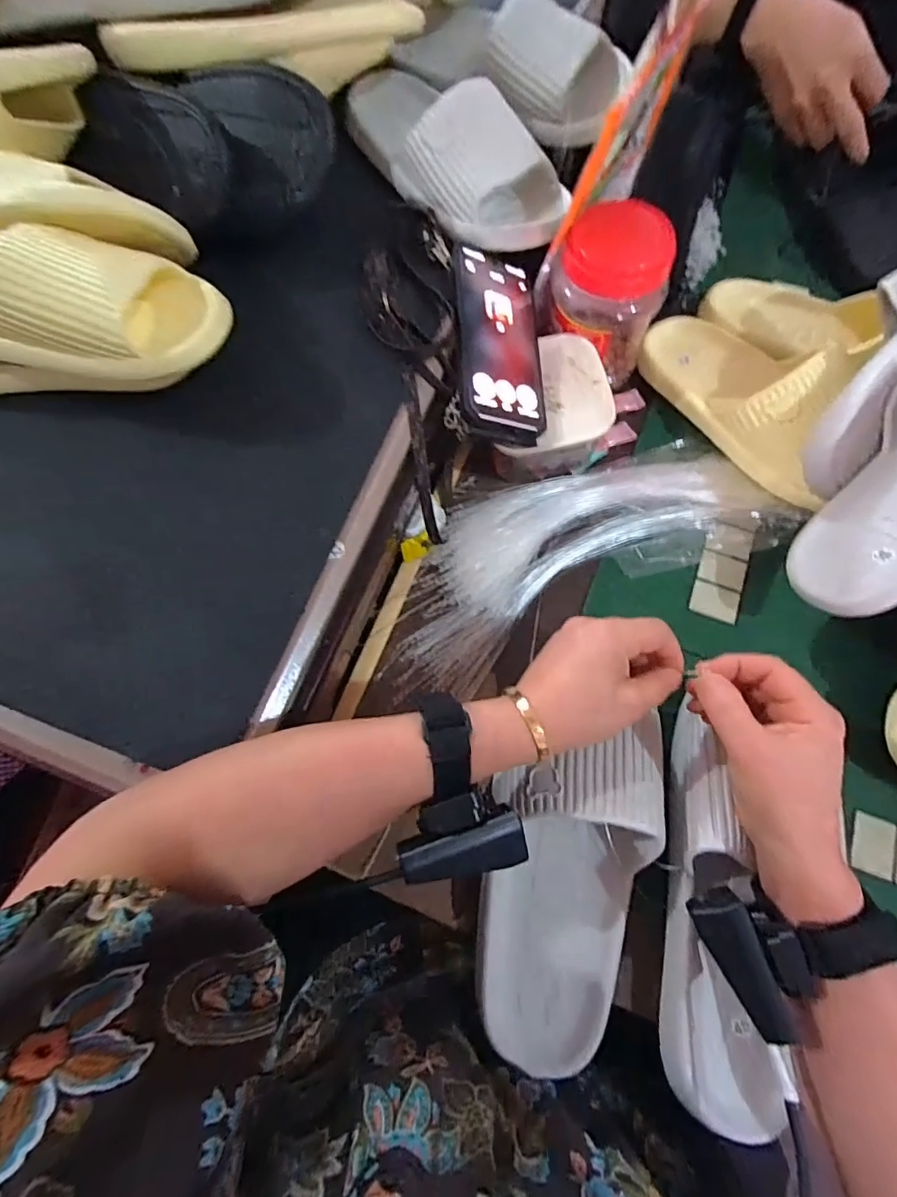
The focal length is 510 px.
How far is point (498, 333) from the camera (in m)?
0.420
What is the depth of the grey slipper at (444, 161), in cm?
43.7
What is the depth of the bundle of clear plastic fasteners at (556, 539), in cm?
44.8
